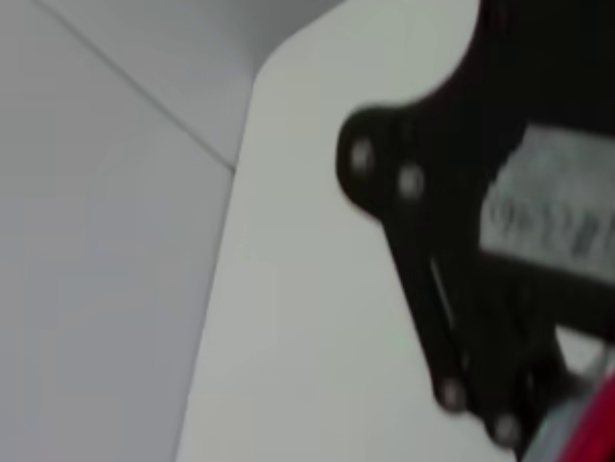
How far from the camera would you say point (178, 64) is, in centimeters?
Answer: 65.4 cm.
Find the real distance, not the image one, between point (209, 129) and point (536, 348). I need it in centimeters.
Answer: 50.1 cm.
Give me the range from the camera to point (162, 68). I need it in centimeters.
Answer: 64.3 cm.
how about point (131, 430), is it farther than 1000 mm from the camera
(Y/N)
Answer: N.
